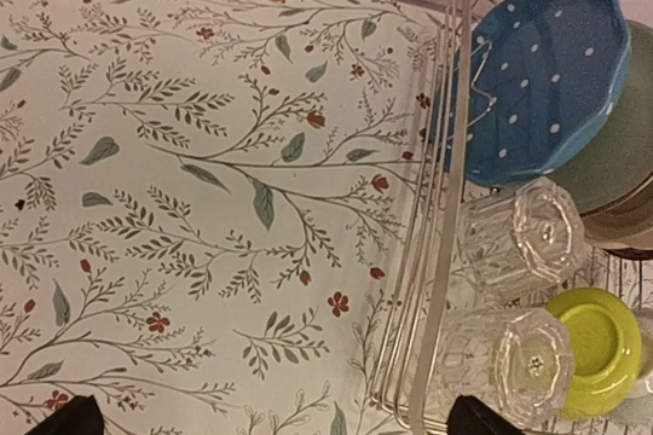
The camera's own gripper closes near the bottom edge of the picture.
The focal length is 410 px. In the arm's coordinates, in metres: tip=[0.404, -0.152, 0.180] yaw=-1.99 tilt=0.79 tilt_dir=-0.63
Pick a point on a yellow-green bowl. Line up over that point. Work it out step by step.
Yellow-green bowl: at (606, 341)
Where the gripper would land: (220, 376)
Offset right in the image ≈ 0.260 m
Offset up in the image ≈ 0.003 m
Image right, in the arm's axes = (cos(yaw), sin(yaw)) = (cos(-1.99), sin(-1.99)) = (-0.407, -0.913)
Image up, in the arm's axes = (-sin(yaw), cos(yaw)) = (0.913, -0.407)
Move = offset right × image right + offset up × image up = 0.260 × (-0.407, -0.913) + 0.003 × (0.913, -0.407) = (-0.103, -0.239) m
Target = tip + move = (0.404, -0.152) + (-0.103, -0.239) = (0.301, -0.391) m
Distance to move = √((-0.103)² + (-0.239)²) = 0.260 m
Lined up already (within 0.02 m)? 0.260 ≥ 0.02, so no
